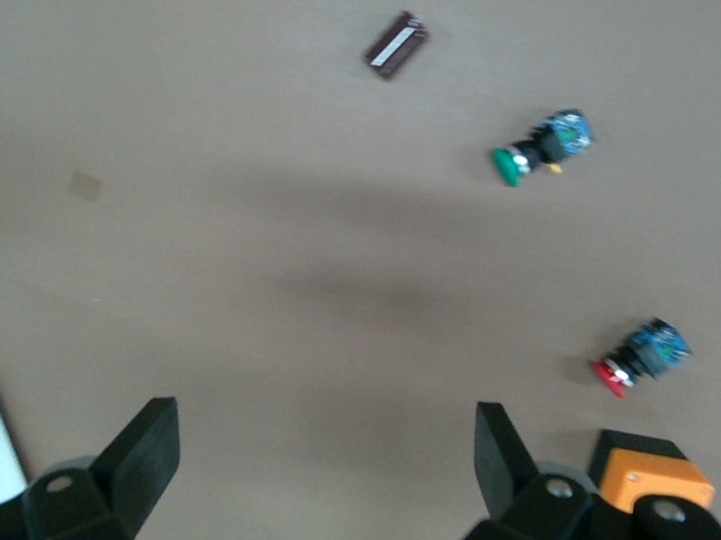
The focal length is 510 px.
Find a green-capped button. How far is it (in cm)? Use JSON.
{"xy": [537, 148], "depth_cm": 42.7}
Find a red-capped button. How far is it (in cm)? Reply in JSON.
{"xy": [636, 357], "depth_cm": 46.7}
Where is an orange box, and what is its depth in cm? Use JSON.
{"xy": [649, 483], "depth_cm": 44.9}
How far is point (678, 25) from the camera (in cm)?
42.2
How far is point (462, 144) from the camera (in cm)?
45.4
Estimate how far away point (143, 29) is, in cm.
44.7
